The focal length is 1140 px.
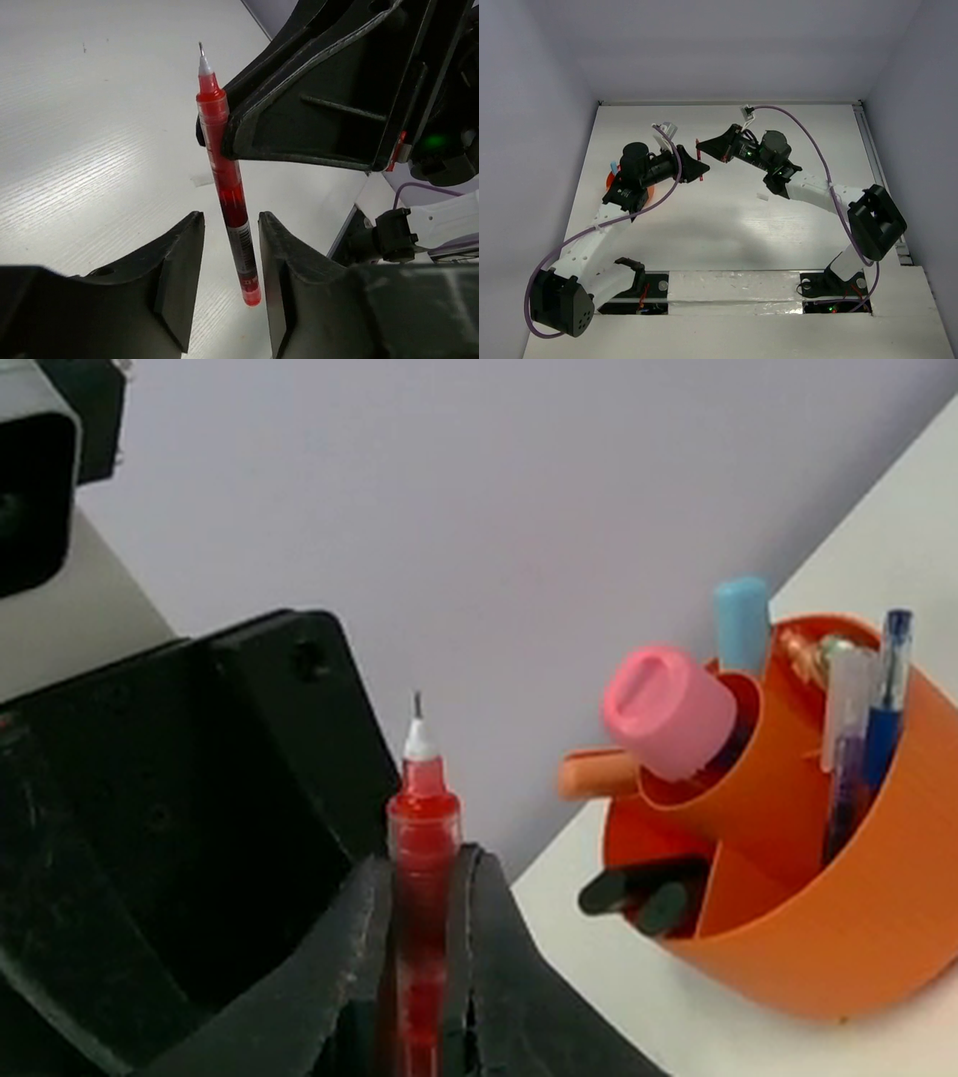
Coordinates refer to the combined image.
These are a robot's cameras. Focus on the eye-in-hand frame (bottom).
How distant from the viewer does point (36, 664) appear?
0.192 metres

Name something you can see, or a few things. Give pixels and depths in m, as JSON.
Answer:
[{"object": "pink-capped tube", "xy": [669, 716], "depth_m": 0.406}, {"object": "orange-red pot", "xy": [856, 856], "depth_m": 0.378}, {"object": "pale blue cap", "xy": [744, 621], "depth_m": 0.468}]

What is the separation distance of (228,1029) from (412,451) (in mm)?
554

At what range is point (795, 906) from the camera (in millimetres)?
383

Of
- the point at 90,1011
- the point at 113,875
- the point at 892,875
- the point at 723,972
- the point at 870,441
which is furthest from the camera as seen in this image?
the point at 870,441

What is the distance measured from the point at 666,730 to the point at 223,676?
23.7 cm

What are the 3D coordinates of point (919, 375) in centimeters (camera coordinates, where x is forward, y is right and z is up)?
(65.1, 25.1, 19.6)

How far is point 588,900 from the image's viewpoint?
0.430m

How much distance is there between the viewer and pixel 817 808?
41.6cm

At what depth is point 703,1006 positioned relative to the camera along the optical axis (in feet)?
1.715

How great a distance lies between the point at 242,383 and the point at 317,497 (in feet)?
0.232

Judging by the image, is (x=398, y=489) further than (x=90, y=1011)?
Yes

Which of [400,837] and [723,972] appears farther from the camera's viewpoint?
[723,972]

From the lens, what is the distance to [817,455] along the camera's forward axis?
0.659 metres

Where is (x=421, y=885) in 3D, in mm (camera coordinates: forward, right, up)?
(130, -7, -19)

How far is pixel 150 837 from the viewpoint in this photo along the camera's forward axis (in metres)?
0.190

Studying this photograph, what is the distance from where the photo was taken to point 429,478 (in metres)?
0.624

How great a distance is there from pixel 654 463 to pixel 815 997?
0.333 metres
